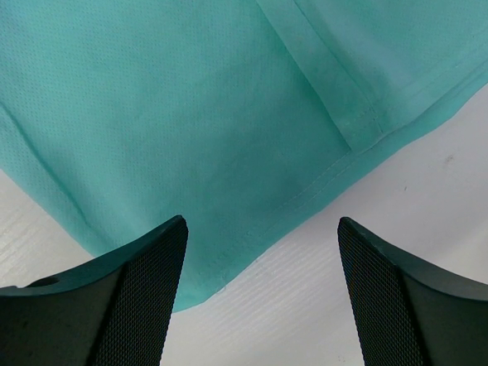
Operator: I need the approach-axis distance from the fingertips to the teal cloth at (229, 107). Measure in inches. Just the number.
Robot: 1.9
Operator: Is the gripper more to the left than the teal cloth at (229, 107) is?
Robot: nope
